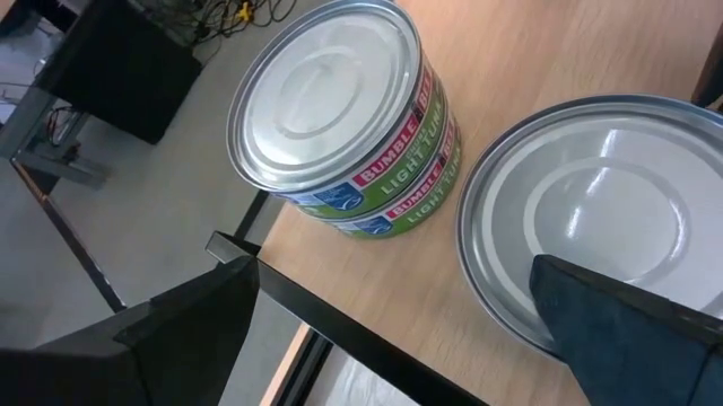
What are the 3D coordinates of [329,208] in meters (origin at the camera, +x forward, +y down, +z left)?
(0.132, 0.001, 0.013)

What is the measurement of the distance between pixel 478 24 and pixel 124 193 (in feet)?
8.31

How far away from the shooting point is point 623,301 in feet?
0.24

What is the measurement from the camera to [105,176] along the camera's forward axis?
2397 mm

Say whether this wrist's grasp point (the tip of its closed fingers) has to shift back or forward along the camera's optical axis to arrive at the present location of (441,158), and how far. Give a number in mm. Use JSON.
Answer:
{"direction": "forward", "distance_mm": 30}

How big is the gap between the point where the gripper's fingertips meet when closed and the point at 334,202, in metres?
0.03

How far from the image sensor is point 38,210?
259.3 centimetres

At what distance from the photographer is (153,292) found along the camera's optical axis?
176.1 cm

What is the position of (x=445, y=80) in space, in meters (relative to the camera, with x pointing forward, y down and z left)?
(0.184, -0.063, -0.041)

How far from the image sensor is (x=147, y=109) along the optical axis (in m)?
2.16

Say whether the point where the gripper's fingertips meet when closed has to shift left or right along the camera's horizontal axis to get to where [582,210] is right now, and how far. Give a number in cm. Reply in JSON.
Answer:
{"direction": "right", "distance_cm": 5.4}

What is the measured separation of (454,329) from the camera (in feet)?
0.49

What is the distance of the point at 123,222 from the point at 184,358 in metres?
2.45

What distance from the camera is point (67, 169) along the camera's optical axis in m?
2.33

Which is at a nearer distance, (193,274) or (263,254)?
(263,254)

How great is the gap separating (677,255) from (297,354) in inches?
12.15

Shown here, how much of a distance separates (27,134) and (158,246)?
1073 mm

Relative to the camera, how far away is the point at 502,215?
0.383 ft

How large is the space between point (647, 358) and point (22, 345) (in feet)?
9.56

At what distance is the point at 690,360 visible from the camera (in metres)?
0.06

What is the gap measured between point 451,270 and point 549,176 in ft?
0.20

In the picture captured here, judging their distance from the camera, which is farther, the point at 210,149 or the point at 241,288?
the point at 210,149

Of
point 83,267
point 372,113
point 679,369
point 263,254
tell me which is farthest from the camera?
point 83,267

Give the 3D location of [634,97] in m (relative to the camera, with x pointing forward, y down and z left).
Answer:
(0.108, -0.033, -0.080)

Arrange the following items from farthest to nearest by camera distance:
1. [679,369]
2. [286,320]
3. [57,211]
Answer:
[57,211] > [286,320] > [679,369]

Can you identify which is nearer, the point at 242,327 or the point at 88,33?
the point at 242,327

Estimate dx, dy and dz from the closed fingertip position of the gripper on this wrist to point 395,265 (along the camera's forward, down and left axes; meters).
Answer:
(0.062, 0.009, -0.004)
